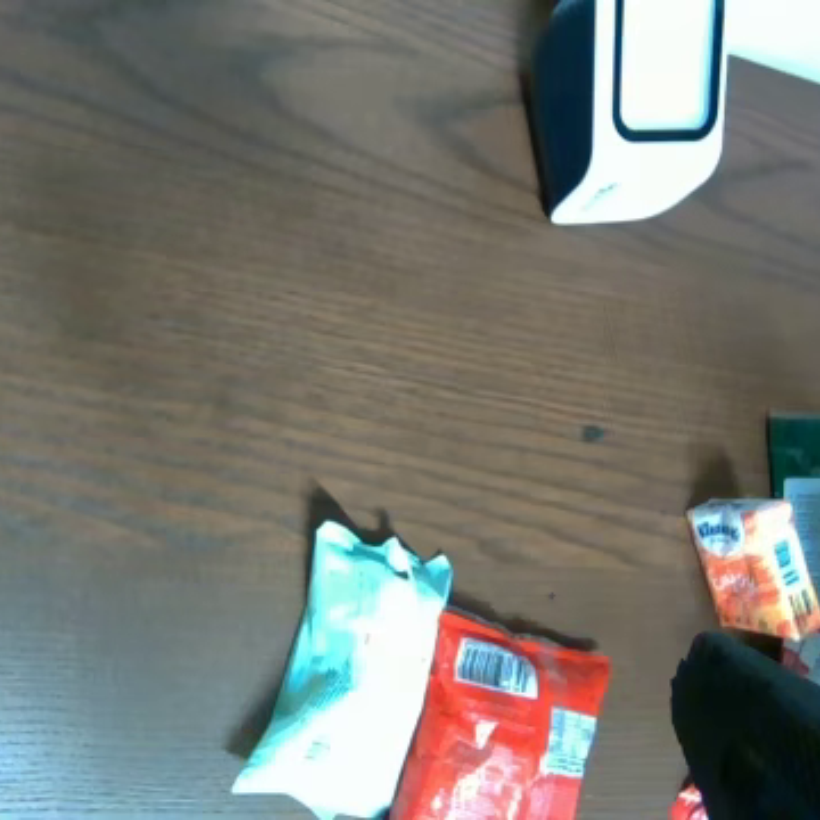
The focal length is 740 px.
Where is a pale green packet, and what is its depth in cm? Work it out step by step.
Location: (329, 752)
Edge pixels: (291, 658), (421, 700)
Size in the image = sqrt((421 - 291)**2 + (700 - 658)**2) = 137 px
True size ~ 6.7 cm
Distance from the camera = focal length * true size / size in the image = 740 * 6.7 / 137 = 36.2 cm
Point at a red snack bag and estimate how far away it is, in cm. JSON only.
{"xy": [518, 686], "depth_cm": 36.5}
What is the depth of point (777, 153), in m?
0.510
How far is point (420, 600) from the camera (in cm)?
35.8
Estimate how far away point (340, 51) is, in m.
0.413
